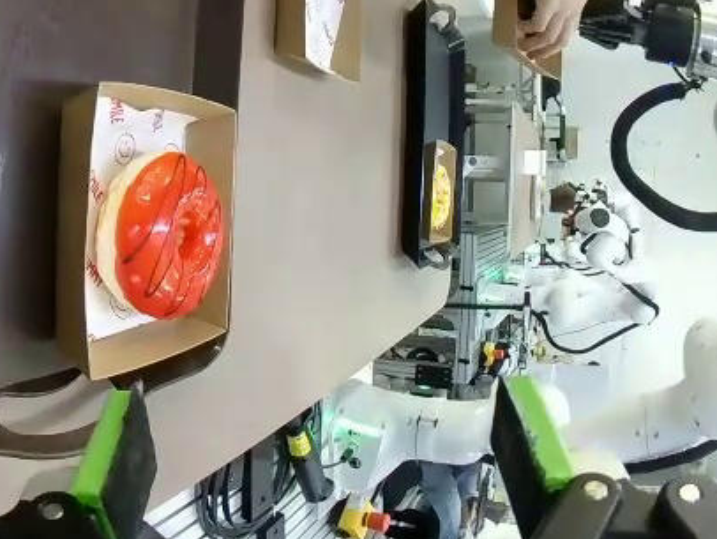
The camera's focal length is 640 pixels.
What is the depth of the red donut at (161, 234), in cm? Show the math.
Physical size ≈ 8.8 cm
Edges: (159, 154), (159, 317)
Size in the image = 317 - 154 = 163 px
Depth = focal length * physical size / size in the image = 640 * 8.8 / 163 = 34.6 cm
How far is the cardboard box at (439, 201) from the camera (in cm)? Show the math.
Physical size ≈ 15.1 cm
Edges: (439, 140), (439, 241)
Size in the image = 241 - 140 = 101 px
Depth = focal length * physical size / size in the image = 640 * 15.1 / 101 = 95.7 cm
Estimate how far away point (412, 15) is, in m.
0.881
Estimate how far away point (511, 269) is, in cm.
313.0
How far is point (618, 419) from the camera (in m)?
0.744
